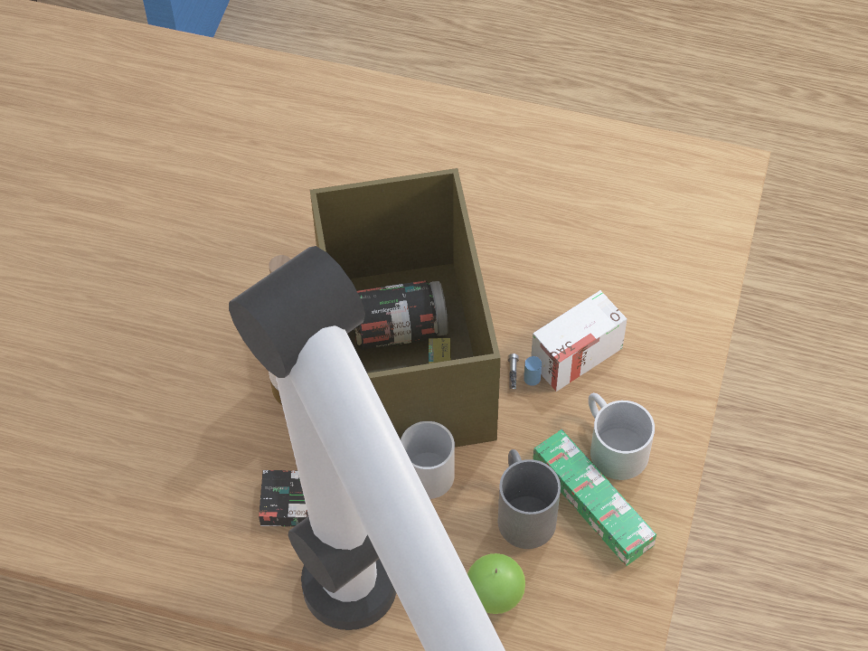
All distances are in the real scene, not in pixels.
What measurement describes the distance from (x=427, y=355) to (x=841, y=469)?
1257mm

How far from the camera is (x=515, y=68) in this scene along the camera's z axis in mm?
3943

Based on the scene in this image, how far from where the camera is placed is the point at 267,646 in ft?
10.599

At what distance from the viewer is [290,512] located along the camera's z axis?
91.02 inches

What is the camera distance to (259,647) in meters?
3.230

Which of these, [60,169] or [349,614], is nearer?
[349,614]

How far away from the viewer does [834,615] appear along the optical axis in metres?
3.252

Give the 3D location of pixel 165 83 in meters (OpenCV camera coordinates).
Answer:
(-0.414, -0.374, 2.730)

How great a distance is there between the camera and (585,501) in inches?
90.80

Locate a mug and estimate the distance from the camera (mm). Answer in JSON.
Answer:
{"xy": [620, 438], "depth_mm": 2393}

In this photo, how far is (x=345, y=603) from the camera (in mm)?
2237

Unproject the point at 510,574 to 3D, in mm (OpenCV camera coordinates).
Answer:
(96, 313, 2222)

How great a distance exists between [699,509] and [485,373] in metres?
1.247

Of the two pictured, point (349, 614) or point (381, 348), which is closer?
point (349, 614)

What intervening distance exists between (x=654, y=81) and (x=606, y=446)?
1.778 meters

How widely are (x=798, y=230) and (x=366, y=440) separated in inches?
85.47

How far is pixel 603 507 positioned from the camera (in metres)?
2.301

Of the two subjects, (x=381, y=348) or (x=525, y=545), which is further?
(x=381, y=348)
